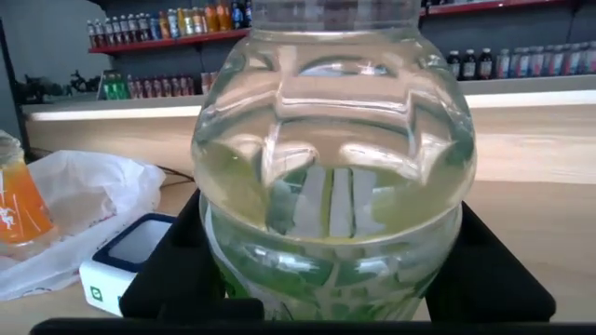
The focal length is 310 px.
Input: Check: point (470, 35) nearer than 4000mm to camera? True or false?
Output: True
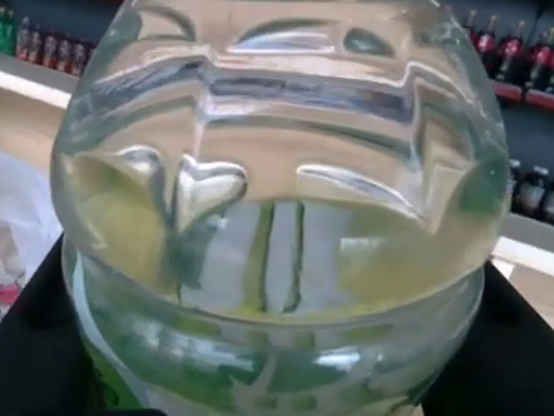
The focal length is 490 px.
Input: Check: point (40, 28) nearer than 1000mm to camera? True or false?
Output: False
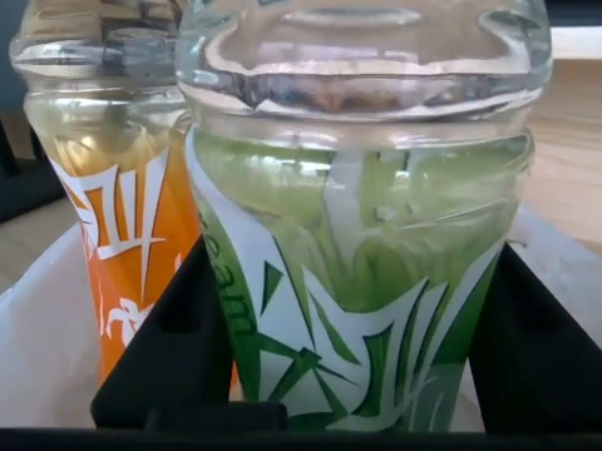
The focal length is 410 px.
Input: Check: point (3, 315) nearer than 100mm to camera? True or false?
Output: False
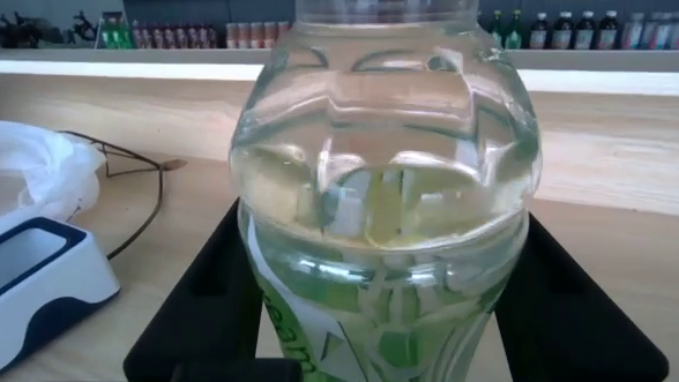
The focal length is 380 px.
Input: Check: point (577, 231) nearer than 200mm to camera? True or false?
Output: False
